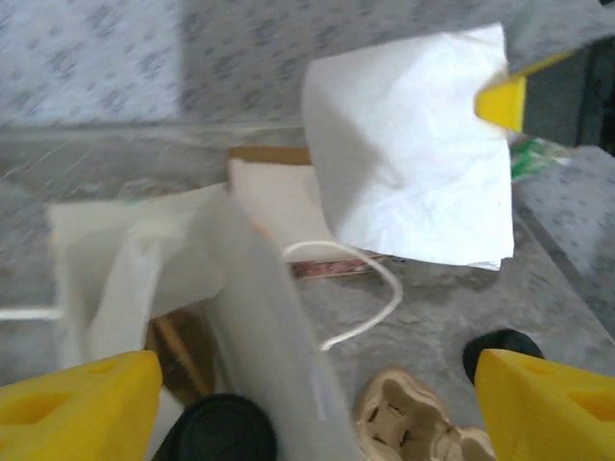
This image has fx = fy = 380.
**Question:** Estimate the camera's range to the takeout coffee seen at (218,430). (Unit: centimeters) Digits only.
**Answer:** 29.4

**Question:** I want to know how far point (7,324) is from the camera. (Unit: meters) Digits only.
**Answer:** 0.414

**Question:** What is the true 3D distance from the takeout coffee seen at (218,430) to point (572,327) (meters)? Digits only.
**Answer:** 0.642

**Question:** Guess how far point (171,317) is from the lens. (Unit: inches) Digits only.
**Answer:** 15.7

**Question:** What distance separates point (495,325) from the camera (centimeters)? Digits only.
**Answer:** 60.9

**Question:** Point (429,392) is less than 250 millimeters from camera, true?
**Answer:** nope

